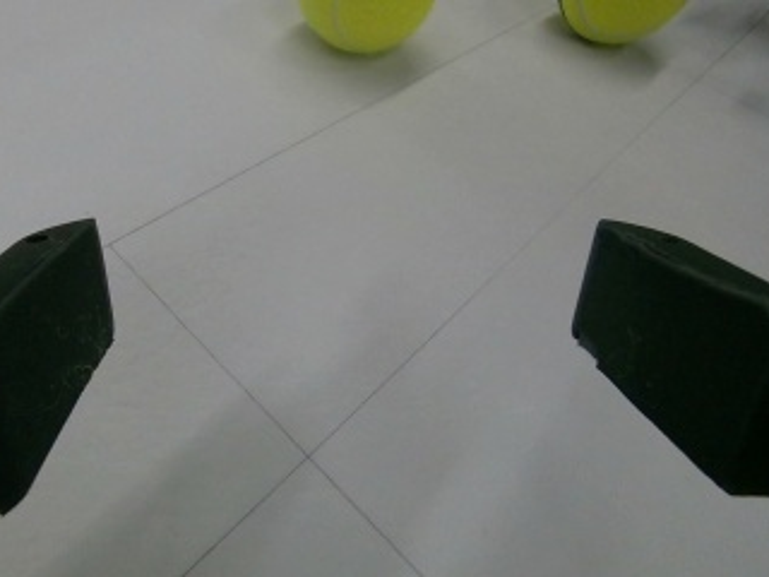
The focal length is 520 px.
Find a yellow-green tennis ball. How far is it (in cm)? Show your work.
Pixel: (364, 27)
Endpoints: (311, 26), (419, 26)
Apparent size = 419 - 311 = 108 px
True size ~ 4.9 cm
Depth = focal length * true size / apparent size = 520 * 4.9 / 108 = 23.6 cm
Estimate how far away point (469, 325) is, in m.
0.168
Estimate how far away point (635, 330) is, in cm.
8.0
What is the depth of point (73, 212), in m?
0.175
